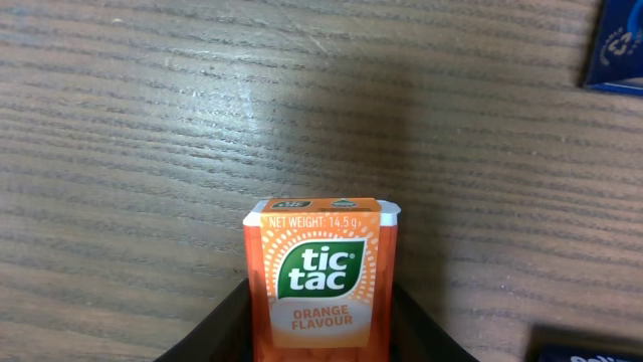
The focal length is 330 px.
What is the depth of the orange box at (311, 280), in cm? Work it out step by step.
Physical span ≈ 3.3 cm
Opposite edges: (250, 280), (392, 280)
Span in pixels = 392 - 250 = 142 px
Distance = focal length · physical span / span in pixels = 330 · 3.3 / 142 = 7.7 cm
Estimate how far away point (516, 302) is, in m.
0.099
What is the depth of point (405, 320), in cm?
7.1
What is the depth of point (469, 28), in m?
0.087
